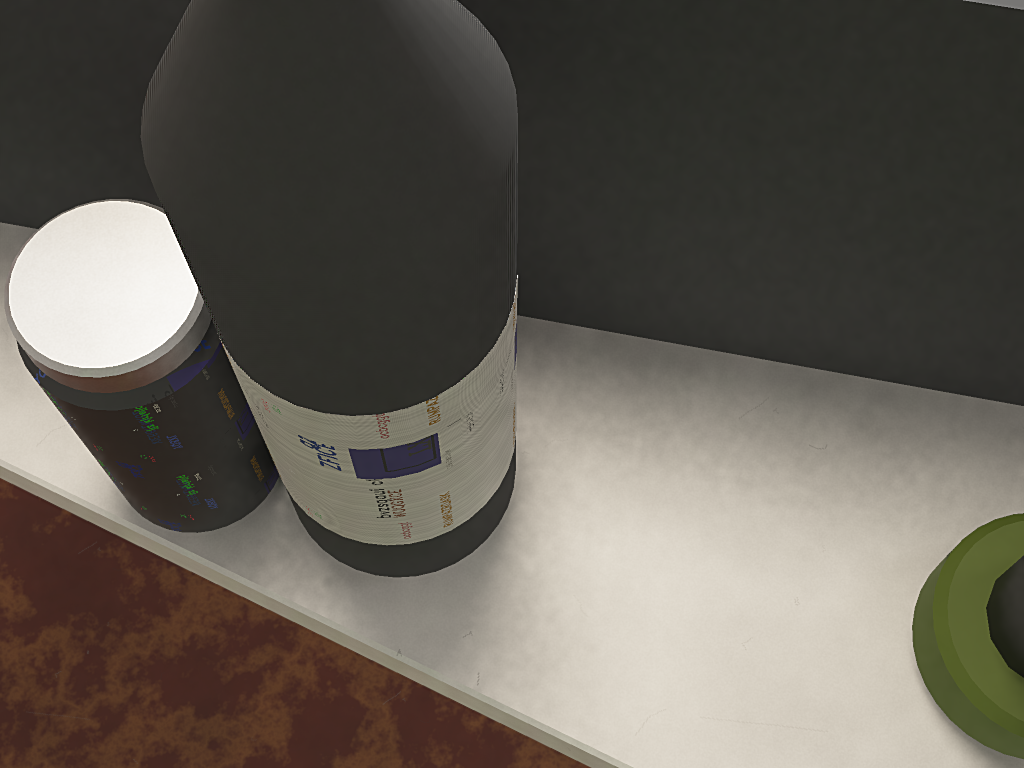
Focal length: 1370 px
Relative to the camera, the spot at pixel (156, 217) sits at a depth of 41.4 cm.
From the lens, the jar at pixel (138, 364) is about 39.5 cm away.
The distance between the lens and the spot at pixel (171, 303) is 40.2 cm.
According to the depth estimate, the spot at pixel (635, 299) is 52.8 cm from the camera.
